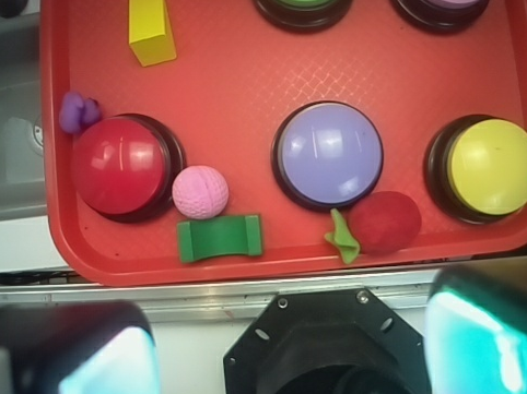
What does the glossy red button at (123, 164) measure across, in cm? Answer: About 8.2 centimeters across.
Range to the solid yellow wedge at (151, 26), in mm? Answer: About 301 millimeters.
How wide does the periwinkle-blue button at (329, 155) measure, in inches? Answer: Looks like 3.6 inches.
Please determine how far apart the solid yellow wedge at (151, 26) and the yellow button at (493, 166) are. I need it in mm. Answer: My estimate is 308 millimeters.
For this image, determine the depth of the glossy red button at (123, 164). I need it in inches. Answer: 11.3 inches, roughly.
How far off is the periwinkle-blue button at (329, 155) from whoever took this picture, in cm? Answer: About 29.3 centimeters from the camera.
